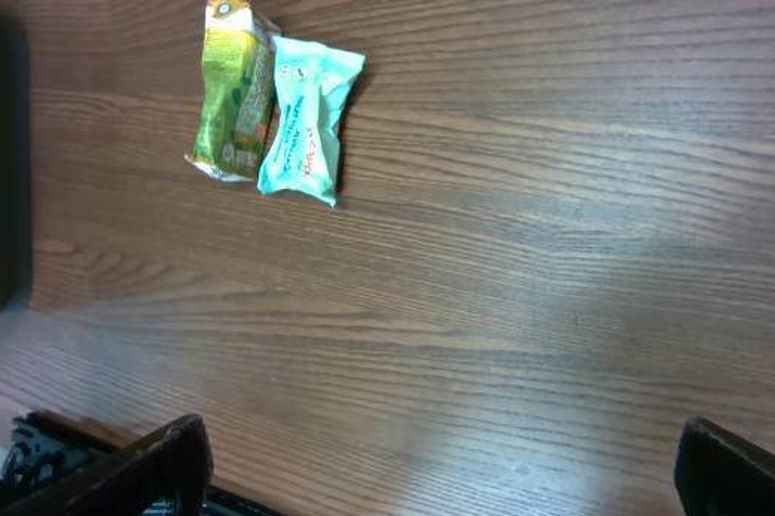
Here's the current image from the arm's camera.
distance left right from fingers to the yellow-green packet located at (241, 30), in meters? left 0.152 m
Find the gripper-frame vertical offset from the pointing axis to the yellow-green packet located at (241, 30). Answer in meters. up 0.083 m
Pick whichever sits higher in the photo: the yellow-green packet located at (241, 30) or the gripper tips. the yellow-green packet located at (241, 30)
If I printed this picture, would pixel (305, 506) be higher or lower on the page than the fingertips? lower
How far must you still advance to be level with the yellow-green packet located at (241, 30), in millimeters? 330 mm
